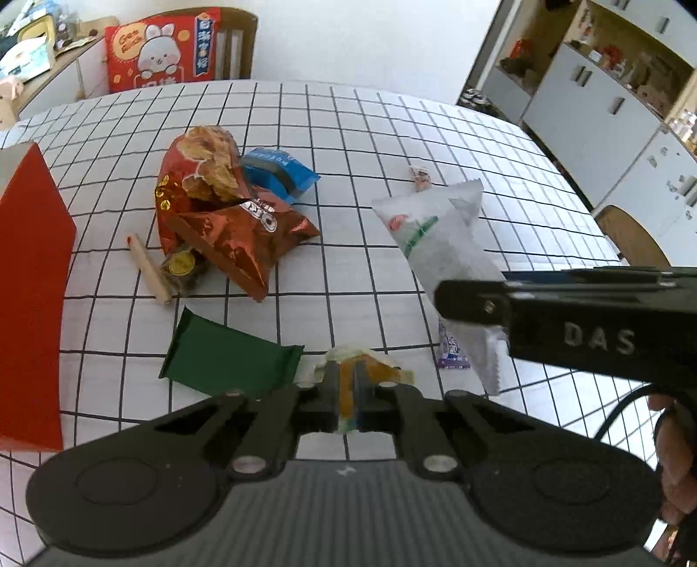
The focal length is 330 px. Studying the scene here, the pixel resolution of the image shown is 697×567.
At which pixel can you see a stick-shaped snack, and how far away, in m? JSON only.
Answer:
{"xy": [150, 272], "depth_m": 0.215}

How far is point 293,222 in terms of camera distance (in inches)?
9.39

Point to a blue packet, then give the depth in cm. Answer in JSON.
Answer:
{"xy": [279, 172], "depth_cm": 25.7}

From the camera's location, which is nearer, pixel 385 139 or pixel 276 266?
pixel 276 266

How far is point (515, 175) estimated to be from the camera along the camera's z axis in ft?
1.345

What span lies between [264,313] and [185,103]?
1.114 feet

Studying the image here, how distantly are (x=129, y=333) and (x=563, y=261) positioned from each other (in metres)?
0.446

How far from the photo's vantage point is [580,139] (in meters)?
1.558

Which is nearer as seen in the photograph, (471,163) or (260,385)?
(260,385)

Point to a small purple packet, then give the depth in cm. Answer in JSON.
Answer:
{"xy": [451, 353], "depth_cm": 23.3}

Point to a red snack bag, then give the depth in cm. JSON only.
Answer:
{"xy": [227, 217], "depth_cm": 19.6}

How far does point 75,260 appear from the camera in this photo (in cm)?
21.1

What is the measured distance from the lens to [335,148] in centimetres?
34.5

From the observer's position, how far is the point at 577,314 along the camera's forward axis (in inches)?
2.65

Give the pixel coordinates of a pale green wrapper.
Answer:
(370, 369)

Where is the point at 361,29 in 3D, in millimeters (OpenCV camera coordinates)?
(50, -854, 814)

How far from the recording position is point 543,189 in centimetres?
41.3

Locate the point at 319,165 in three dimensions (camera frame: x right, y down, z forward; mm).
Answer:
(-27, -130, 323)

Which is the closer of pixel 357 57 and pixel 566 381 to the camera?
pixel 566 381

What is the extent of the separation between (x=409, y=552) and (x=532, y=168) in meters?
0.551

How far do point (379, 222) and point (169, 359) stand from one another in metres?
0.212

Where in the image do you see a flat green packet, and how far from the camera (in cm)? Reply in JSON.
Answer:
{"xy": [231, 358], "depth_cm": 19.7}

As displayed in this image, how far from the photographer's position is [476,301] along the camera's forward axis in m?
0.101
